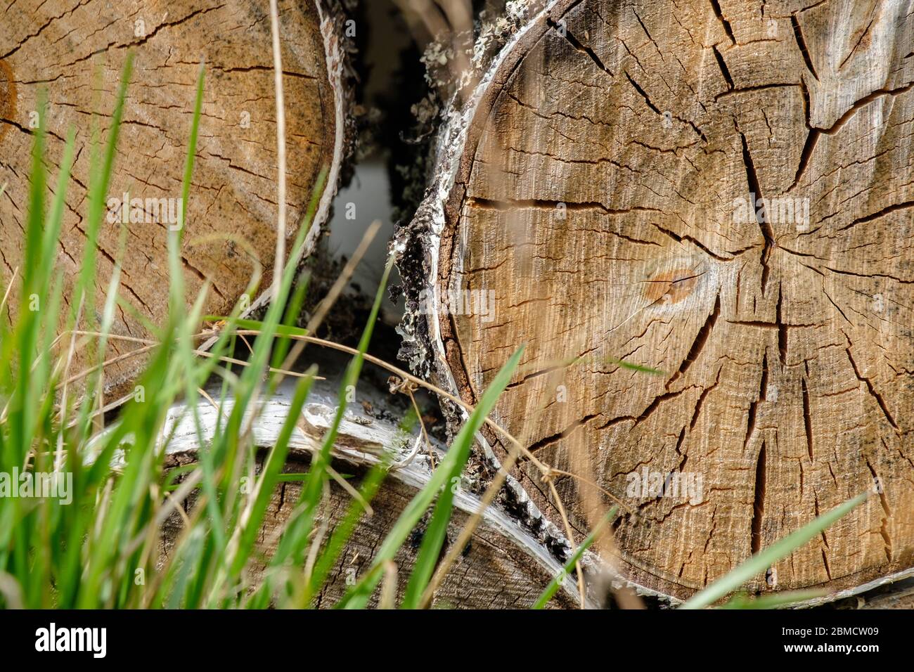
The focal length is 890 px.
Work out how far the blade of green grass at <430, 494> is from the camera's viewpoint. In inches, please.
approx. 12.3 inches
